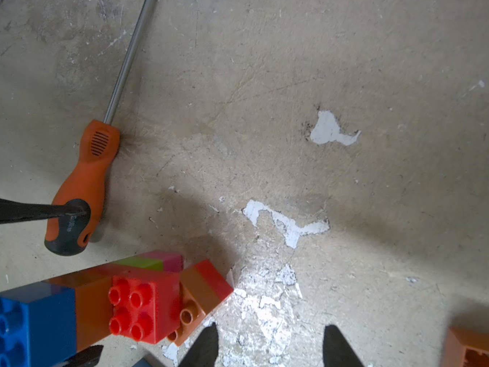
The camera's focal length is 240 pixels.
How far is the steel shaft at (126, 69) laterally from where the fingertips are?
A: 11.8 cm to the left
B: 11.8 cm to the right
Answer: A
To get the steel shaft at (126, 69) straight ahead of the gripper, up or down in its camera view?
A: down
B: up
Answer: B
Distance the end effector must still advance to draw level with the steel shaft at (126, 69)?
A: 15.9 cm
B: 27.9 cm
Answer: A
